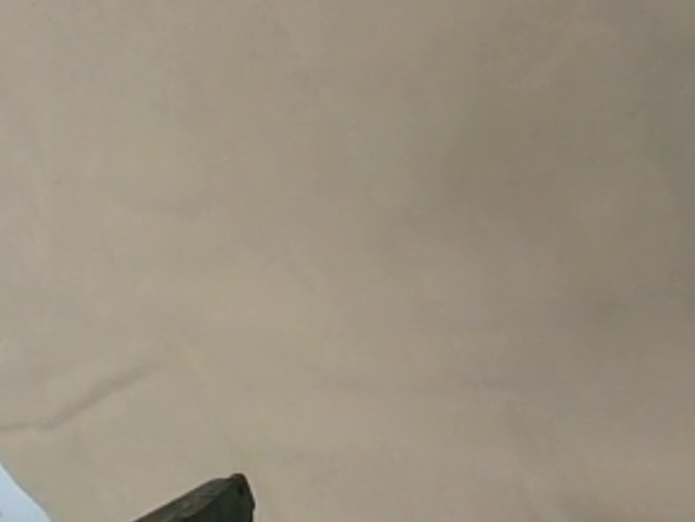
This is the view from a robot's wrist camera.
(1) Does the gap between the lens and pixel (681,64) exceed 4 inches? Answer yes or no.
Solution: Yes.
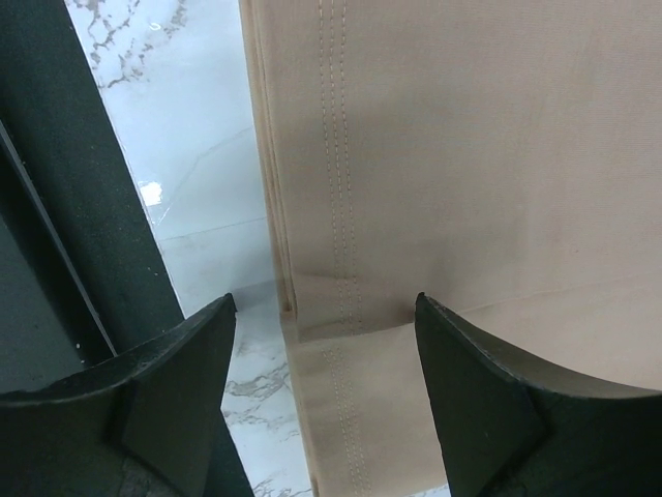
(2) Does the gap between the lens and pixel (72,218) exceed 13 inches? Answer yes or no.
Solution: No.
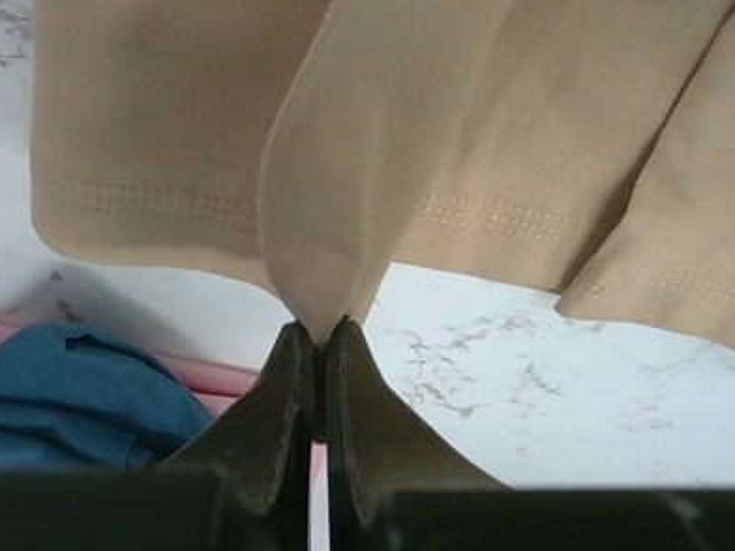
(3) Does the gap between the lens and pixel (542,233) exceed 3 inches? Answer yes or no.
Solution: Yes.
